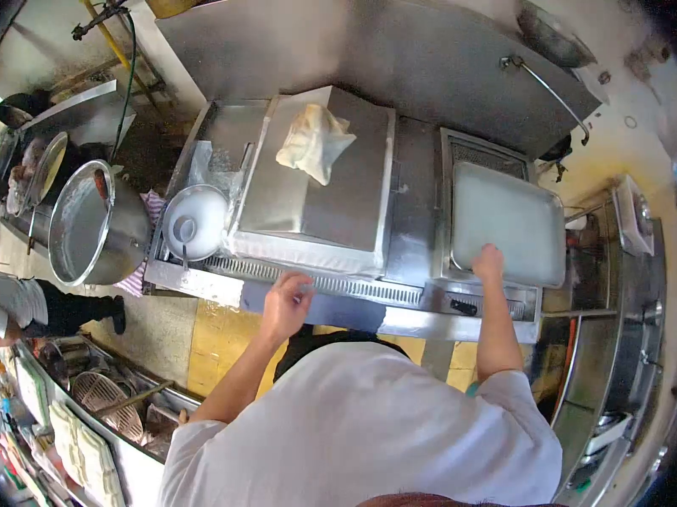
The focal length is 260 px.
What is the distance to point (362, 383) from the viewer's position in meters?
0.302

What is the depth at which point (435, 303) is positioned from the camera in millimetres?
750

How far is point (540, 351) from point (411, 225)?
1788 millimetres

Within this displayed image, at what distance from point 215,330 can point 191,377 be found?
40.4 cm

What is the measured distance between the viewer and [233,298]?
67.3 centimetres

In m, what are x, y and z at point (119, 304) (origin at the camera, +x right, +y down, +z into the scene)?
(-1.702, 0.407, 1.467)

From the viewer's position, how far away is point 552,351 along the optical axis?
143.3 cm

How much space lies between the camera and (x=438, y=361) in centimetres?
132.1

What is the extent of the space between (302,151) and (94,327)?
2085 millimetres

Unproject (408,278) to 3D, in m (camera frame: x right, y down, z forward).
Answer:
(0.215, 0.075, 0.773)

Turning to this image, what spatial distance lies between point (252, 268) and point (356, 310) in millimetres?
321

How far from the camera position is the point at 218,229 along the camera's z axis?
72.2 cm

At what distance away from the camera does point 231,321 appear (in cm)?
143.0

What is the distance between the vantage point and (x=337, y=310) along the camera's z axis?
2.290 feet

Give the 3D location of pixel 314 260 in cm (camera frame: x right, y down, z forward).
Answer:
(-6.3, 1.7, 67.9)

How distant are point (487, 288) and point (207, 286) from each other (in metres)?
0.725

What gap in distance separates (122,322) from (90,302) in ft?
1.455

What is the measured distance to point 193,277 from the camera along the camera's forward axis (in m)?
0.686
